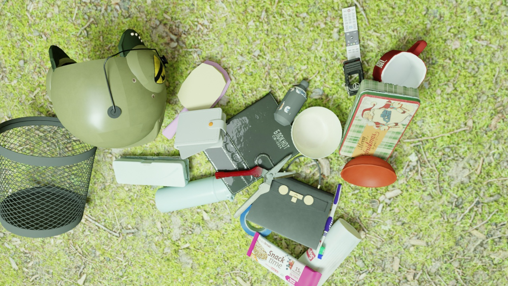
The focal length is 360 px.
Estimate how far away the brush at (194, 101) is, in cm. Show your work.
Edge pixels: (222, 67), (162, 134)
Actual span across the line of sight ≈ 21.5 cm
Apparent span = √((222 − 162)² + (134 − 67)²) = 90 px
Depth = focal length × actual span ÷ apparent span = 360 × 21.5 ÷ 90 = 86.0 cm
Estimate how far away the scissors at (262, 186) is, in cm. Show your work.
Edge pixels: (291, 154), (234, 217)
Actual span across the line of sight ≈ 19.8 cm
Apparent span = √((291 − 234)² + (217 − 154)²) = 85 px
Depth = focal length × actual span ÷ apparent span = 360 × 19.8 ÷ 85 = 83.9 cm
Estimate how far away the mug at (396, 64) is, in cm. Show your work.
Edge pixels: (373, 68), (426, 68)
Actual span across the line of sight ≈ 11.0 cm
Apparent span = 426 − 373 = 53 px
Depth = focal length × actual span ÷ apparent span = 360 × 11.0 ÷ 53 = 74.7 cm
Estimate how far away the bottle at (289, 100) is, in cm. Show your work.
Edge pixels: (306, 80), (278, 123)
Actual span across the line of sight ≈ 11.5 cm
Apparent span = √((306 − 278)² + (123 − 80)²) = 51 px
Depth = focal length × actual span ÷ apparent span = 360 × 11.5 ÷ 51 = 81.2 cm
